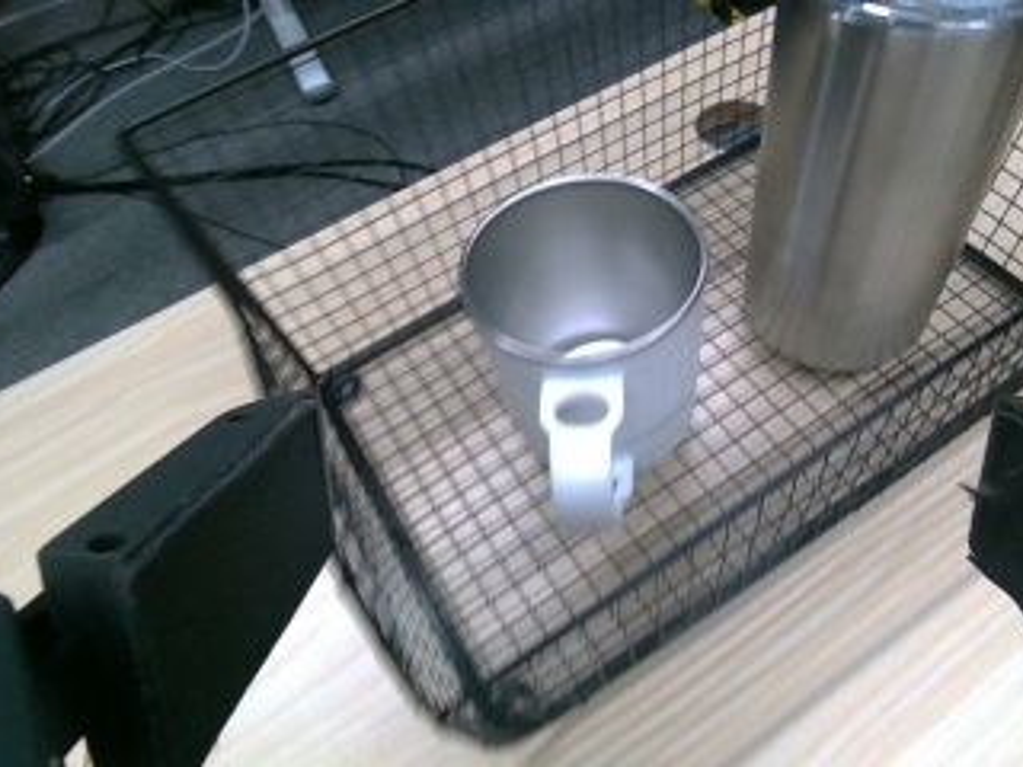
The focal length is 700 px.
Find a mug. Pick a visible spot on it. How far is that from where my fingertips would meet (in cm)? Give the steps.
Where the fingertips would meet: at (647, 430), depth ~ 11.4 cm
Mug: at (586, 254), depth ~ 29.1 cm
Forward = object depth - fingertip depth = 29.1 - 11.4 = 17.7 cm
Right of the fingertips ~ -1.0 cm
Down from the fingertips ~ -6.2 cm
Total distance = sqrt(forward**2 + right**2 + down**2) = sqrt(17.7**2 + (-1.0)**2 + (-6.2)**2) = 18.8 cm
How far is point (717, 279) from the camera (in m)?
0.37
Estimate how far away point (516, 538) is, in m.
0.30
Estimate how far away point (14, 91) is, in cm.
158.7
